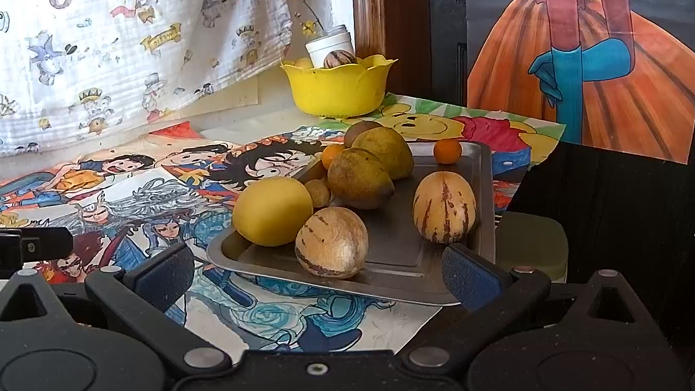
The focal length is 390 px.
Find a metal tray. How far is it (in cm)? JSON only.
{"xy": [403, 267], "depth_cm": 25.0}
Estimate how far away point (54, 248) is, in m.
0.17
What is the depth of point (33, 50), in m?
0.40
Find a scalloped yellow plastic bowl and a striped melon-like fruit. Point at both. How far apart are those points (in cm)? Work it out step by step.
Scalloped yellow plastic bowl: pixel (345, 91), depth ≈ 63.6 cm
Striped melon-like fruit: pixel (443, 202), depth ≈ 25.7 cm
Difference across the image ≈ 14.5 cm
Depth difference = 63.6 - 25.7 = 37.9 cm
Total distance = √(difference across the image² + depth difference²) = √(14.5² + 37.9²) = 40.6 cm
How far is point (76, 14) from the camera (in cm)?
42.4
